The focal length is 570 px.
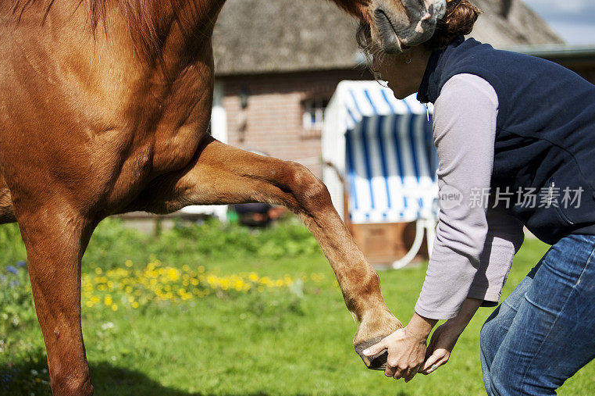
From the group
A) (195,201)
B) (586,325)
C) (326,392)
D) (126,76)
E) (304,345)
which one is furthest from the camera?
(304,345)

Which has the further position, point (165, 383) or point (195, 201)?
point (165, 383)

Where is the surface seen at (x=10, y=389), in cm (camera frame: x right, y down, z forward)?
(-166, 111, 329)

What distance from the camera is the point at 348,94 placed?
8.53 metres

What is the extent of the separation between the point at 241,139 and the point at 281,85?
1.59 meters

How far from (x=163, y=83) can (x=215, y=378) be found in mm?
2264

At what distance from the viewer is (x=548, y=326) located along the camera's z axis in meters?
1.73

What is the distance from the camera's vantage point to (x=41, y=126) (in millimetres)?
2124

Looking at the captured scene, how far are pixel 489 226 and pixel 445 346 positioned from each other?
483 mm

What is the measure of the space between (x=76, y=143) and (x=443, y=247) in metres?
1.36

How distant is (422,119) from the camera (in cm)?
898

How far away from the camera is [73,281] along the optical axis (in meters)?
2.15

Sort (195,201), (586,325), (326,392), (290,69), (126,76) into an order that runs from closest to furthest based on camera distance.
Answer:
(586,325), (126,76), (195,201), (326,392), (290,69)

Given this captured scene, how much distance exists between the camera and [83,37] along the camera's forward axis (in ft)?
6.95

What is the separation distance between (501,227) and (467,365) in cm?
208

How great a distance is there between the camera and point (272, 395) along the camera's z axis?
3477mm

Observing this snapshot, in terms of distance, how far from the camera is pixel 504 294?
221 inches

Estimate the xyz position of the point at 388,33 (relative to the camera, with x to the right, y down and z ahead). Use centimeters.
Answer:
(30, -54, 186)

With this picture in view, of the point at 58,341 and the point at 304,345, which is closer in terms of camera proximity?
the point at 58,341

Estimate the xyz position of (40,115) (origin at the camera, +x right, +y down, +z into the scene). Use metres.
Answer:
(-0.97, -0.31, 2.13)

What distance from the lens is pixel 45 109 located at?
6.94 ft

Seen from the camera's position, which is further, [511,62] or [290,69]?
[290,69]

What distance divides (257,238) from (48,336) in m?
7.47
